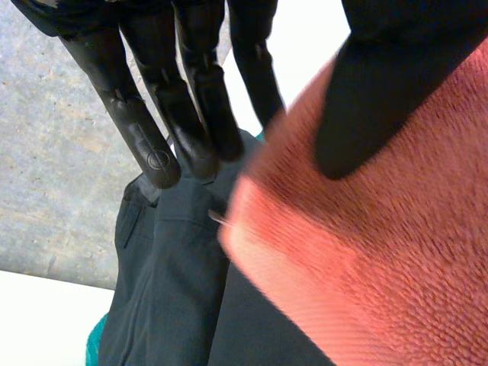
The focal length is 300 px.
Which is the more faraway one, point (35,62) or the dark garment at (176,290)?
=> Point (35,62)
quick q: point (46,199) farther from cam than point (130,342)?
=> Yes
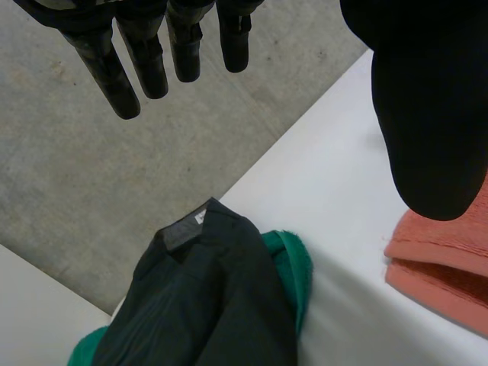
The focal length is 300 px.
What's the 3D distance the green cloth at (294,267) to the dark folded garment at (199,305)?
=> Roughly 10.5 centimeters
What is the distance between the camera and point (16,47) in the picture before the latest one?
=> Roughly 43.7 centimeters
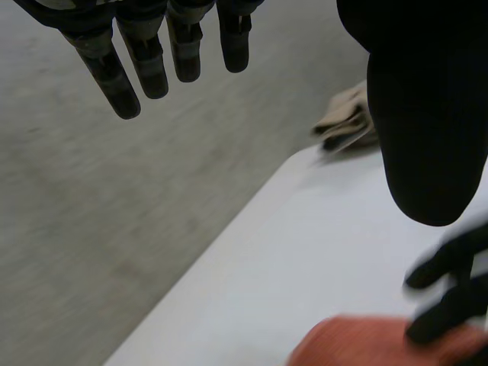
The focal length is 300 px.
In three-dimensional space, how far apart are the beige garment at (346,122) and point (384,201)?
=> Roughly 22.1 centimeters
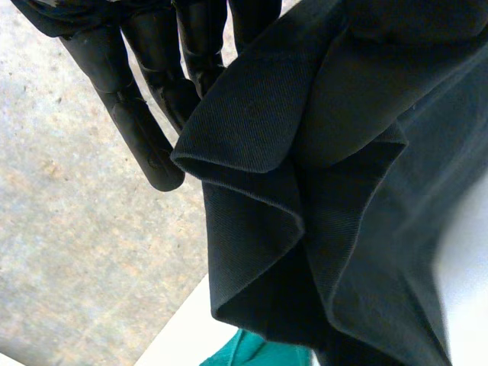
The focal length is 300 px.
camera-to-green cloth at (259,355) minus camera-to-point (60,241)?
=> Roughly -20.7 centimeters
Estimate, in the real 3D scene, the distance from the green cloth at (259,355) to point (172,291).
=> Roughly 35.5 centimeters
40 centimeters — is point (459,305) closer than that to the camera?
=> Yes
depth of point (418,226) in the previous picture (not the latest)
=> Roughly 37.8 centimeters
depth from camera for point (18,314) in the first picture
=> Roughly 43.0 centimeters
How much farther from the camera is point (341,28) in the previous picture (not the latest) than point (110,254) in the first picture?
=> 79.3 centimeters
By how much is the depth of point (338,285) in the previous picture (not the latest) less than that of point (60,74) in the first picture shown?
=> 9.3 centimeters
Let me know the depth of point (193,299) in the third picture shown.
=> Roughly 56.7 centimeters
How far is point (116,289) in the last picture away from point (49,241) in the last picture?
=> Roughly 16.9 centimeters
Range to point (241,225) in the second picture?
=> Roughly 43.9 centimeters
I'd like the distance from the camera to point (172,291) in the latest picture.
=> Roughly 69.9 centimeters
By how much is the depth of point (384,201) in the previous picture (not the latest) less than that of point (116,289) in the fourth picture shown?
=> 18.7 centimeters
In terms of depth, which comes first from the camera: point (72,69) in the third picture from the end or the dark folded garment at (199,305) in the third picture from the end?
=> The dark folded garment at (199,305) in the third picture from the end
